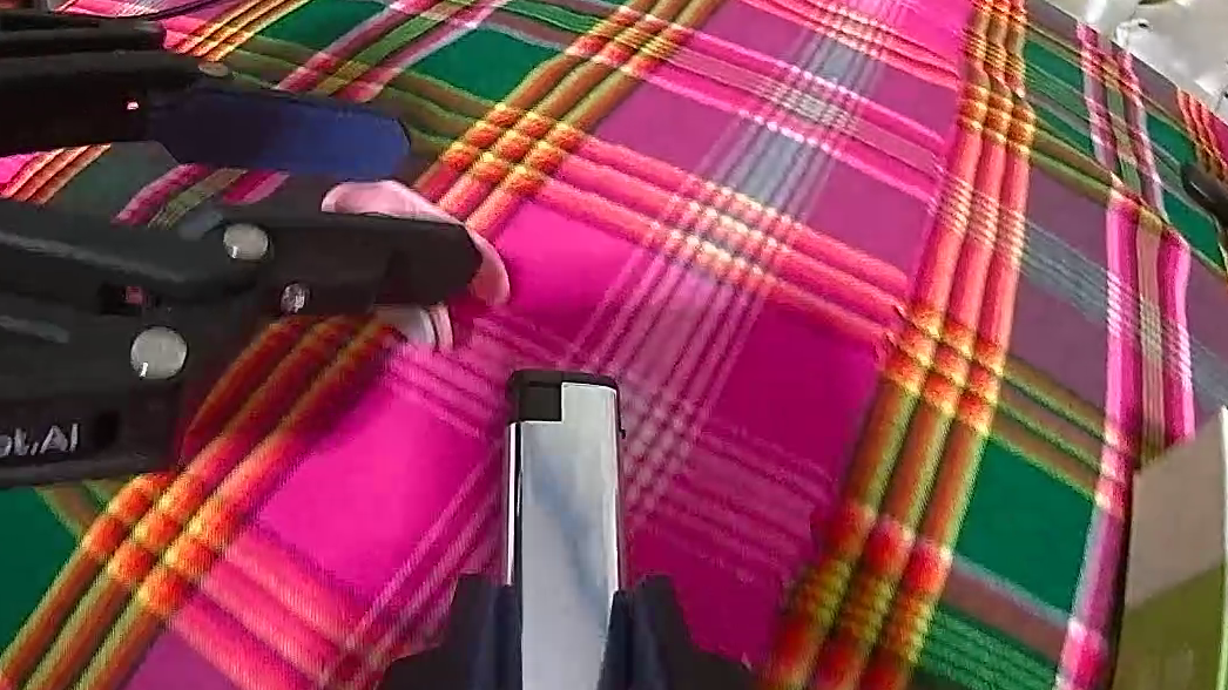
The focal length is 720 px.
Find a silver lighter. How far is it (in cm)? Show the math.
Location: (564, 675)
Edge pixels: (506, 572), (622, 572)
Apparent span = 622 - 506 = 116 px
Actual span: about 2.0 cm
Depth = focal length * actual span / apparent span = 720 * 2.0 / 116 = 12.4 cm
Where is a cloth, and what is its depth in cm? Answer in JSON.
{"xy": [877, 245], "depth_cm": 18.0}
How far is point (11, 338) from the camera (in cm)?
6.7
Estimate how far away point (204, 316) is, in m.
0.090
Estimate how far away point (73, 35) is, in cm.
11.5
